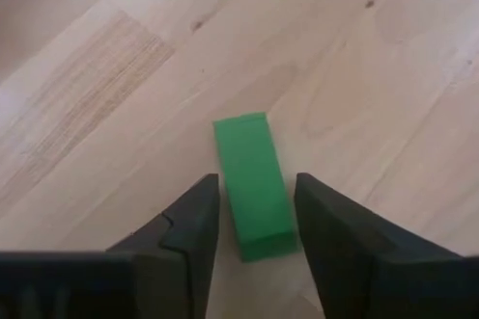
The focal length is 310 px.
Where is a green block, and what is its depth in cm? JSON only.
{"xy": [247, 153], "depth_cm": 10.3}
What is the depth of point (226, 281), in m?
0.092
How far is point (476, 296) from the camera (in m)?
0.038
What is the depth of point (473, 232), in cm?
9.3
